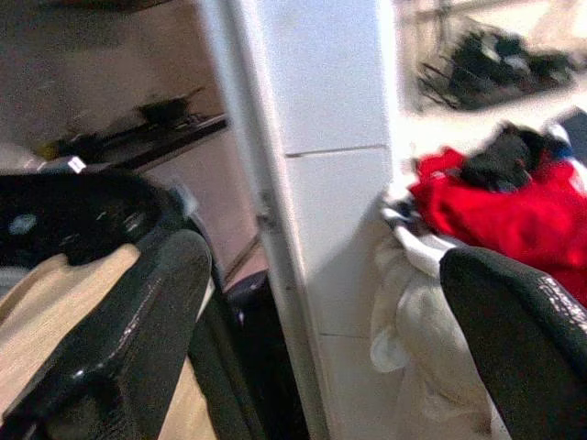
1. what is distance of the white pillar seen at [321, 184] to the camera
Use inches. Roughly is fine.
18 inches.
2. Give the depth of point [525, 353] relative to the camera. Use inches. Roughly is fine.
3 inches.
3. What's the distance to point [155, 420] from the camera position in inches? Roughly is fine.
3 inches.
4. How far back from the lens is point [446, 93] in inches? Roughly is fine.
31 inches.
5. What depth does the camera see point [562, 144] at in inches? Roughly is fine.
15 inches.
